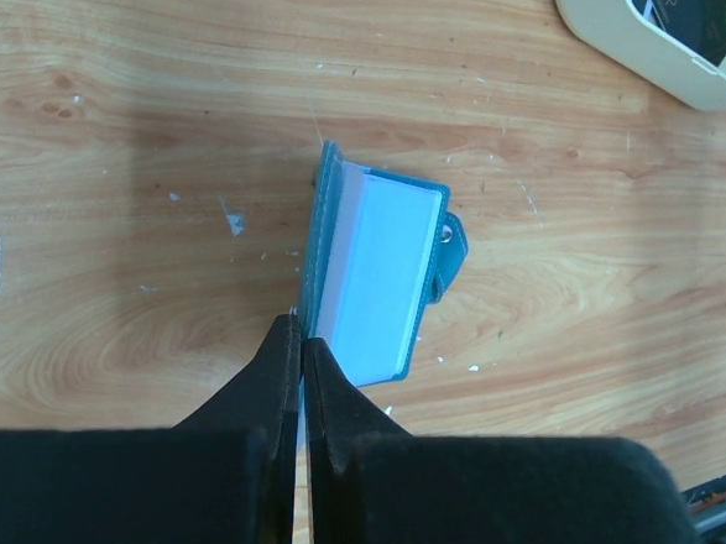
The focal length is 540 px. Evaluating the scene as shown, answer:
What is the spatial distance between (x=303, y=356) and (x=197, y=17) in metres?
0.160

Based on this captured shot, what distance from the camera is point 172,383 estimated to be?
0.226 m

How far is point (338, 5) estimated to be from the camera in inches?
9.57

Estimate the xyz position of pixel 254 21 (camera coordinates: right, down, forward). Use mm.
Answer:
(-47, -107, 224)

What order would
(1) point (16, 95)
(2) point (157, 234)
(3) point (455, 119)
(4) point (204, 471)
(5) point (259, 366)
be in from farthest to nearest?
(3) point (455, 119)
(2) point (157, 234)
(1) point (16, 95)
(5) point (259, 366)
(4) point (204, 471)

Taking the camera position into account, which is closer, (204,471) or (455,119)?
(204,471)

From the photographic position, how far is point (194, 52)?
0.700 ft

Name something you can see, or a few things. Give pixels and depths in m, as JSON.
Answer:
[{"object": "teal card holder", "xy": [375, 275], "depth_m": 0.213}]

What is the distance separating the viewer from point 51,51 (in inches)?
7.35

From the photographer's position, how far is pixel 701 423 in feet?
1.473

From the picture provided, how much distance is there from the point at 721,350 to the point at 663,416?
79mm

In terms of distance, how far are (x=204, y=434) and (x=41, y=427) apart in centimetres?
21.1

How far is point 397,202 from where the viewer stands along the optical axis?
212mm

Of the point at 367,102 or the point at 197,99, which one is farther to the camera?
the point at 367,102

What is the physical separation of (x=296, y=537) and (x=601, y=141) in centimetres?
32.7

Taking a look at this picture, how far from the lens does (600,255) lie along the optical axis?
1.176 ft

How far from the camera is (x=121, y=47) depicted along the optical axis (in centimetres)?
19.9

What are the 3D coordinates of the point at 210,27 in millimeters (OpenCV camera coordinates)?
(-63, -101, 215)
